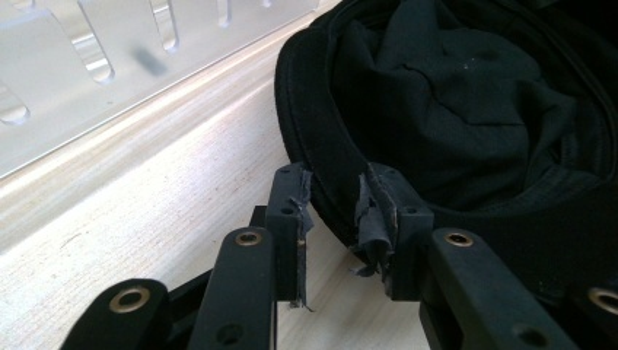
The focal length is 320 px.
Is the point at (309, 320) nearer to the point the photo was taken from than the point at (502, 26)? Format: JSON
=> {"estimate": true}
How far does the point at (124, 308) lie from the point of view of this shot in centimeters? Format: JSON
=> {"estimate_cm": 5.5}
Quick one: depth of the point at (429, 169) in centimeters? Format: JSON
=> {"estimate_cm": 16.7}
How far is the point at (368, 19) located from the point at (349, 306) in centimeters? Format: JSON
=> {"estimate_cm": 17.4}
